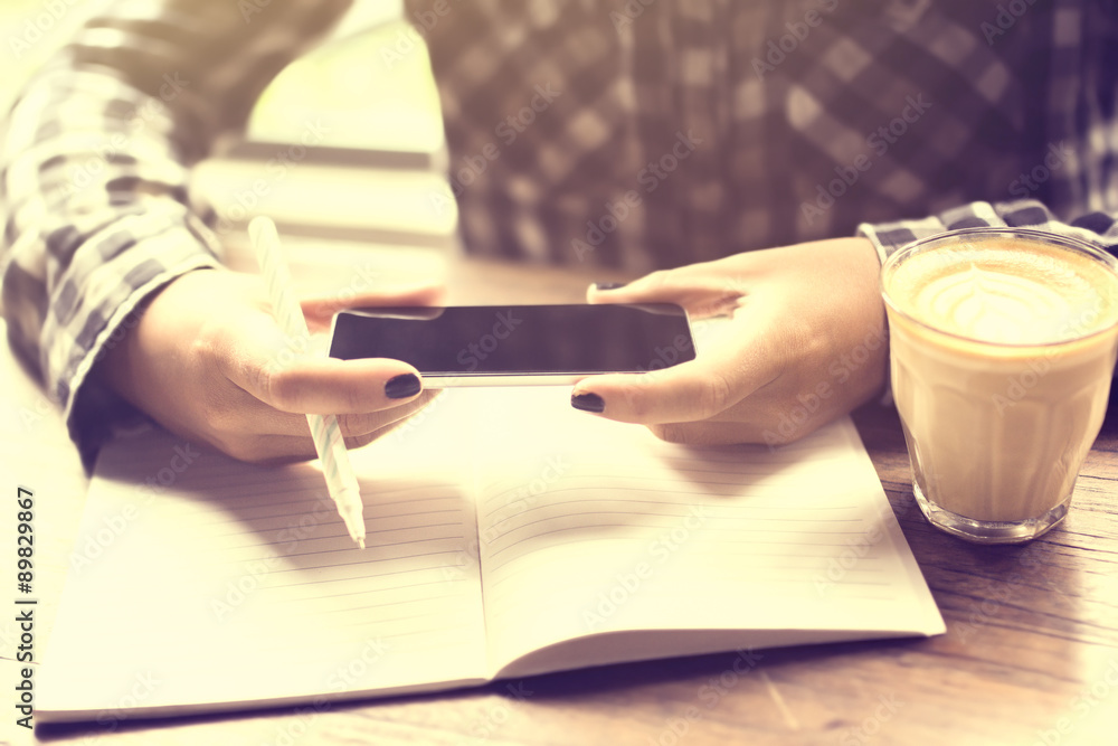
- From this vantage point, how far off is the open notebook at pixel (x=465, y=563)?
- About 16.0in
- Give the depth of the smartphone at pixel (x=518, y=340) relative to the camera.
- About 17.2in
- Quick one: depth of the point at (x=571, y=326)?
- About 17.7in
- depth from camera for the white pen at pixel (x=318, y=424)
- About 16.4in
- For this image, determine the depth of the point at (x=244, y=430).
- About 17.6in
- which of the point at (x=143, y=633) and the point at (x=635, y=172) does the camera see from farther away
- The point at (x=635, y=172)
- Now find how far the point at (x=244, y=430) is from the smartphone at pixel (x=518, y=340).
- About 4.4in
